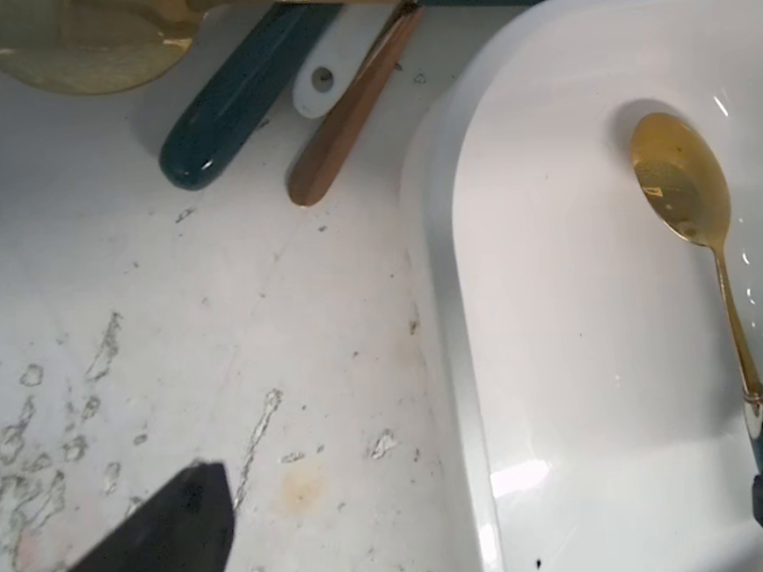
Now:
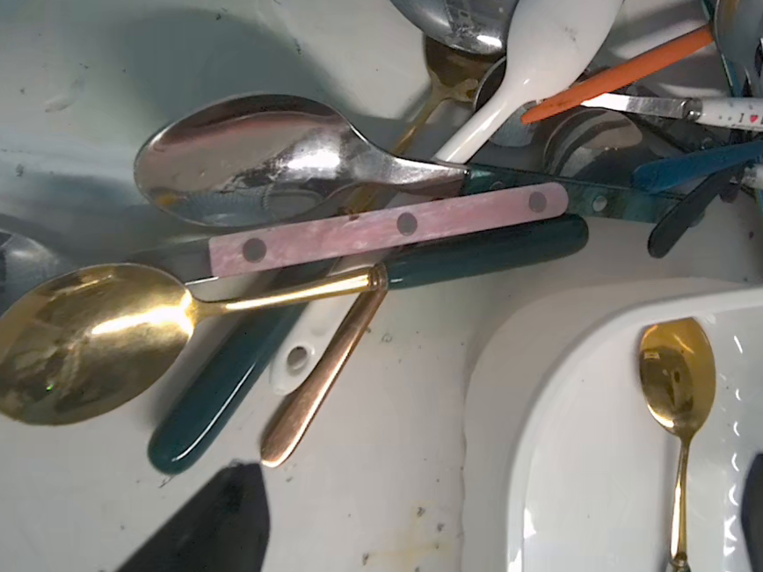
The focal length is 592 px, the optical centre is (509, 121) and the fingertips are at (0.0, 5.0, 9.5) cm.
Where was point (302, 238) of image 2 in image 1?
out of view
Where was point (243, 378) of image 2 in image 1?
[263, 87]
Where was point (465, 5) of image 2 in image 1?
out of view
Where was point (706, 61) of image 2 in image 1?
out of view
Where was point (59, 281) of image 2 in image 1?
out of view
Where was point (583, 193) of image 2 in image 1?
out of view
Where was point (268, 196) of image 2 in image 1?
out of view
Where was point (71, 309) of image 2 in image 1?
out of view
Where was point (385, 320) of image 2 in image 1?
[417, 55]
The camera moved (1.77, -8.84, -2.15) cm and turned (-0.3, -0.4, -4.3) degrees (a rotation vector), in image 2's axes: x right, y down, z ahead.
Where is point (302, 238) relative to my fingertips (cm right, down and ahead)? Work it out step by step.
In image 1: out of view, so can't triangulate
Estimated depth ~ 18.0 cm
Right of the camera ~ -6.3 cm
Down from the camera ~ 3.3 cm
From the fingertips = (right, down, depth) - fingertips = (-6.3, 3.3, 18.0) - (0.0, 5.0, 9.5) = (-6.3, -1.7, 8.5) cm
Is that point where the fingertips would close? no
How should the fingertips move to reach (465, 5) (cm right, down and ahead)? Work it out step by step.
In image 1: out of view, so can't triangulate
Estimated depth ~ 20.8 cm
Right of the camera ~ -1.6 cm
Down from the camera ~ -3.8 cm
From the fingertips = (right, down, depth) - fingertips = (-1.6, -3.8, 20.8) - (0.0, 5.0, 9.5) = (-1.6, -8.8, 11.3) cm
Is that point where the fingertips would close? no
